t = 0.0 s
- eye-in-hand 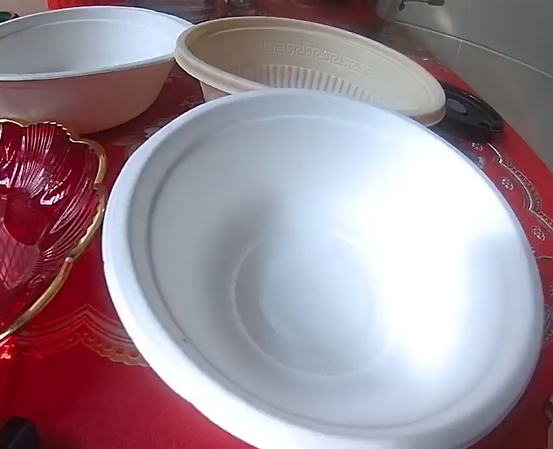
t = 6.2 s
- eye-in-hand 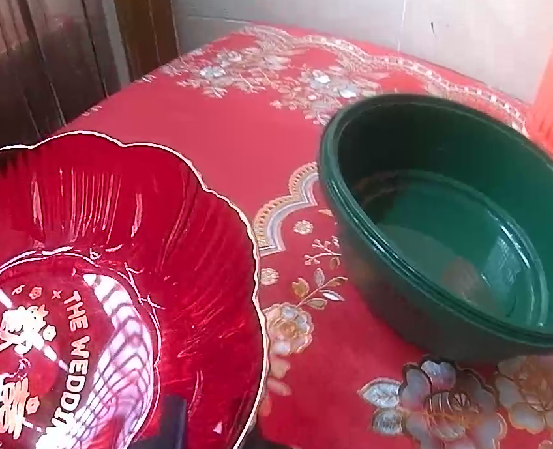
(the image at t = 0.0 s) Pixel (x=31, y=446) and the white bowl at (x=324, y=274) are 10.8 centimeters apart.
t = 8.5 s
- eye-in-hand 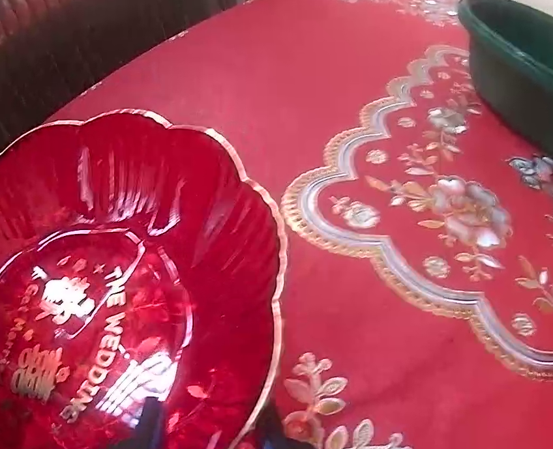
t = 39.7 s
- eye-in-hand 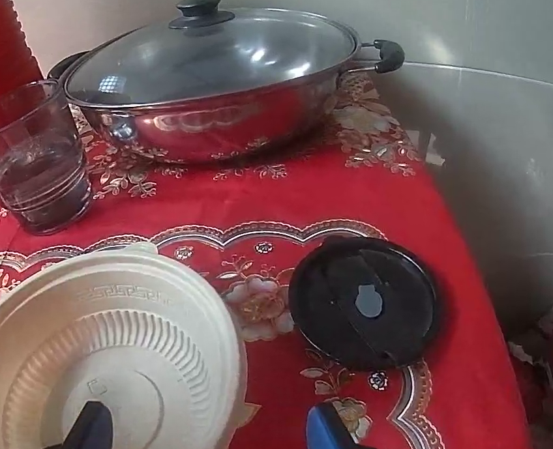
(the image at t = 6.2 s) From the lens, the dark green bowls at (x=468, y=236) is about 24.4 centimeters away.
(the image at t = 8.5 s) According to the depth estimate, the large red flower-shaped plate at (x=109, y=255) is 17.6 centimeters from the camera.
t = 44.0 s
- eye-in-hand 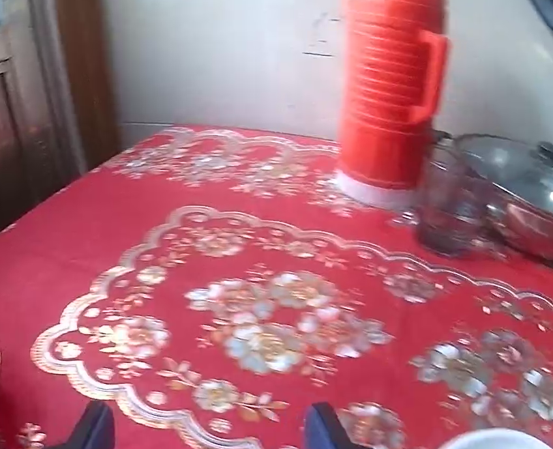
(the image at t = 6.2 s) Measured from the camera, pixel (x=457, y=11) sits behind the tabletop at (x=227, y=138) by 11.7 centimeters.
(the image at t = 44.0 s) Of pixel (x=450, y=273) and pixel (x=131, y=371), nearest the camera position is pixel (x=131, y=371).
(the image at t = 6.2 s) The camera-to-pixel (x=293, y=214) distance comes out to 24.5 centimeters.
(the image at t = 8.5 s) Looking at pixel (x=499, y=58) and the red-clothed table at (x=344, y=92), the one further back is the red-clothed table at (x=344, y=92).
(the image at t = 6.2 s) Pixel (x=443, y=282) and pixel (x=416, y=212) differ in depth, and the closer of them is pixel (x=443, y=282).
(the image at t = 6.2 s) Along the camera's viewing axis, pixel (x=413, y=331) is 16.9 centimeters out.
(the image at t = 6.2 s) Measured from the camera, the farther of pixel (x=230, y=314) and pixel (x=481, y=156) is pixel (x=481, y=156).
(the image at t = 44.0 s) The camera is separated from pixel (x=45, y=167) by 73.9 centimeters.
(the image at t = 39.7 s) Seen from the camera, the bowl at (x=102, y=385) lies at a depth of 18.2 centimeters.
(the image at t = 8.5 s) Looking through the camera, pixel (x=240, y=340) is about 12.5 centimeters away.
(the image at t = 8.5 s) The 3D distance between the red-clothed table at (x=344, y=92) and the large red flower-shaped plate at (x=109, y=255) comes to 18.7 centimeters.
